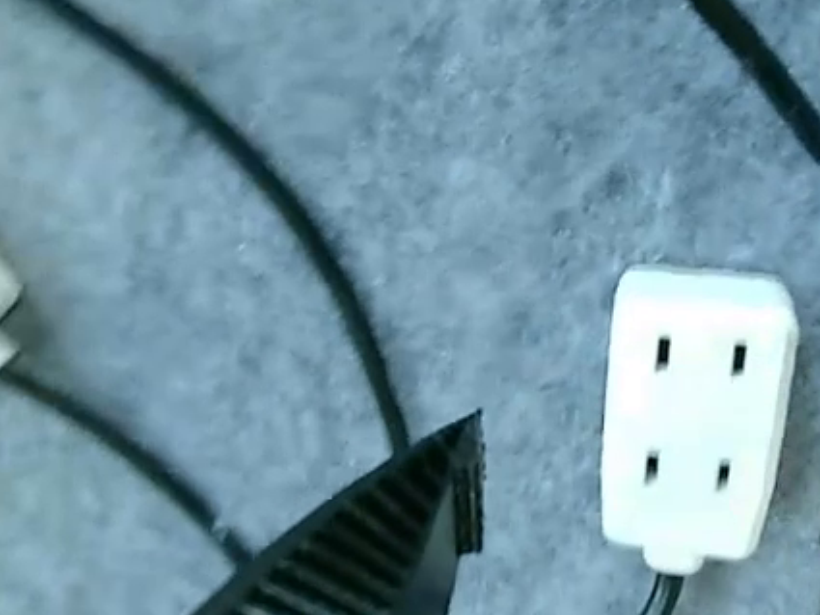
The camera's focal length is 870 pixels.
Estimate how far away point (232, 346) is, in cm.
17.5
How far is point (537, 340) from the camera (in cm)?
16.4
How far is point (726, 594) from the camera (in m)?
0.17
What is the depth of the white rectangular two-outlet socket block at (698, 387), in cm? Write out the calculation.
Real size ≈ 5.8 cm
Edge pixels: (680, 575), (710, 270)
Apparent size = sqrt((710 - 680)^2 + (575 - 270)^2) = 306 px
Distance from the camera = focal length * real size / apparent size = 870 * 5.8 / 306 = 16.5 cm
